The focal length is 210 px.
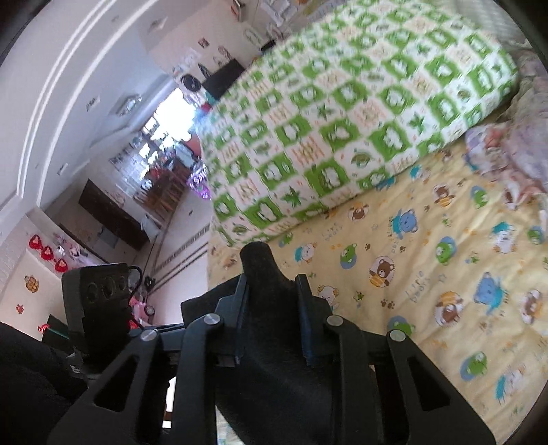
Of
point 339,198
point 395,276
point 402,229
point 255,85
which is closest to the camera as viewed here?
point 395,276

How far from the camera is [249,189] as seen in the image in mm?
277

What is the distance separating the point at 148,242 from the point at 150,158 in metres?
1.981

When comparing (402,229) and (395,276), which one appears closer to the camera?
(395,276)

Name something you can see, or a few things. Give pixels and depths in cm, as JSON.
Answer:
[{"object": "green-checked pillow", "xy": [360, 113], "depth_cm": 21.3}]

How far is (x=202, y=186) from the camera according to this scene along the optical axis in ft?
7.476

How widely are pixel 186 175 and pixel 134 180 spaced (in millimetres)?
1248

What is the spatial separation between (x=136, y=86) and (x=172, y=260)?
3.202 m

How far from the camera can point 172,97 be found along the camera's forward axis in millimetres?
3493

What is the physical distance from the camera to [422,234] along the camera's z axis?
6.96 inches

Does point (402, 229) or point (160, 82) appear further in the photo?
point (160, 82)

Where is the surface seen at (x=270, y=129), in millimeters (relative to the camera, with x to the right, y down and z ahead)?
(-2, -134, 273)

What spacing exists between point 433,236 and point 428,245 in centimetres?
1.2

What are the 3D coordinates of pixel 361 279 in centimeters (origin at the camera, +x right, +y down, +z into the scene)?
(9.2, 5.6, 19.9)

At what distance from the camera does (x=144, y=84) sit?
277.8 centimetres

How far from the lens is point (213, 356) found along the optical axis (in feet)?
0.207

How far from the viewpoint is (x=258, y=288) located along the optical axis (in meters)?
0.108

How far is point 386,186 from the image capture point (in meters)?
0.242
